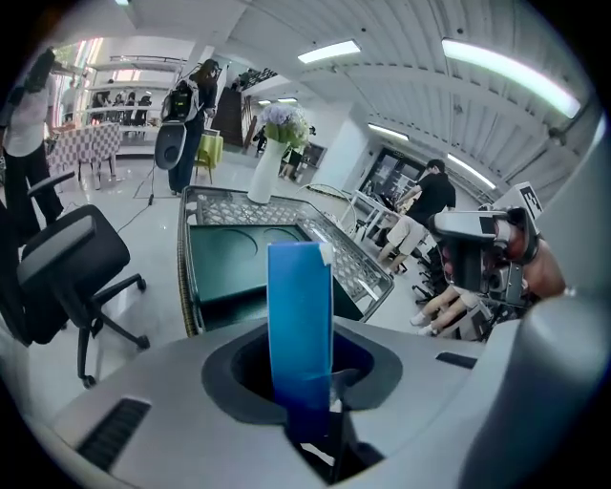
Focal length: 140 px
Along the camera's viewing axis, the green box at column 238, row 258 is 20.4 centimetres out.
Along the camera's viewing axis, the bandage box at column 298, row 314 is 6.7 centimetres out.
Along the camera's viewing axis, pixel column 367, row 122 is 329.9 centimetres out.
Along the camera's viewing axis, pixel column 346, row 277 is 42.1 centimetres out.
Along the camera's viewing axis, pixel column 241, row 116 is 392.3 centimetres out.
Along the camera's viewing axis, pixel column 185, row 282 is 19.6 centimetres out.
